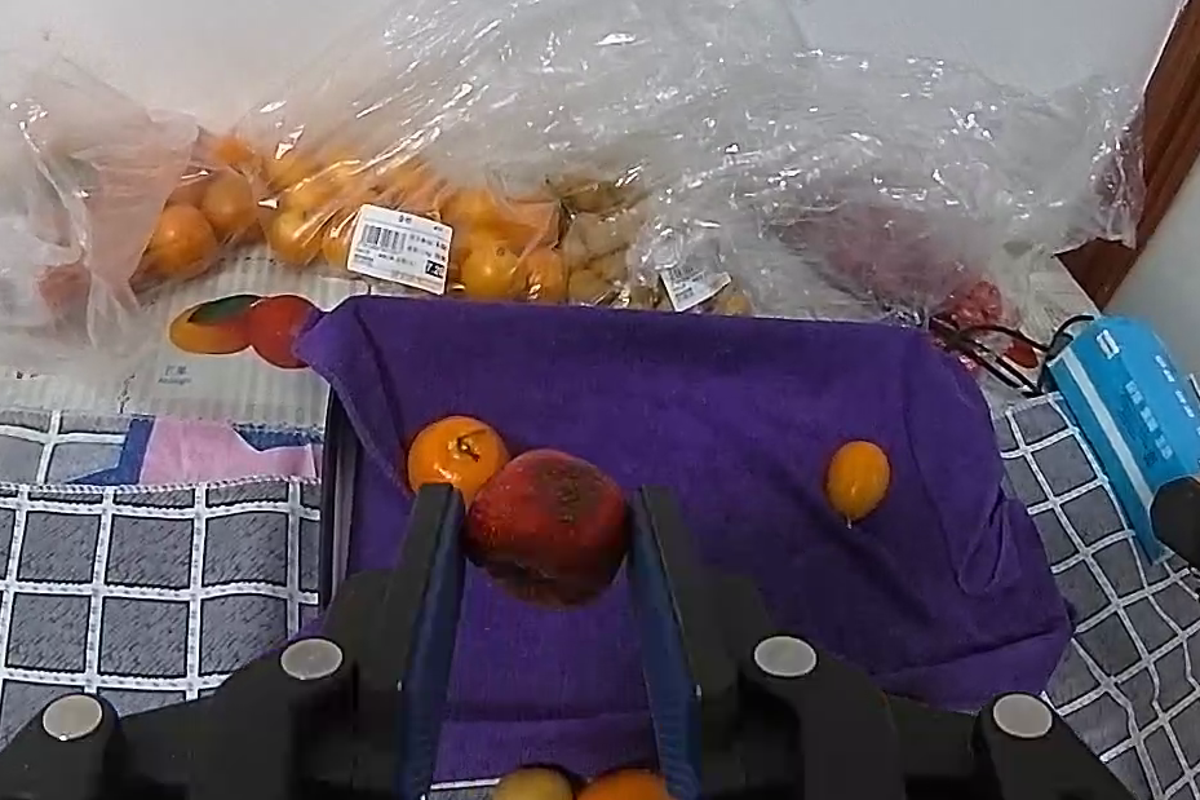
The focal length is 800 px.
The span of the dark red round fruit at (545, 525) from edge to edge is 2.3 cm.
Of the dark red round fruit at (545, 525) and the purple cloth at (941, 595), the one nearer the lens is the dark red round fruit.
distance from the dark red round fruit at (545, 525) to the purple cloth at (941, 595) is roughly 31.5 cm
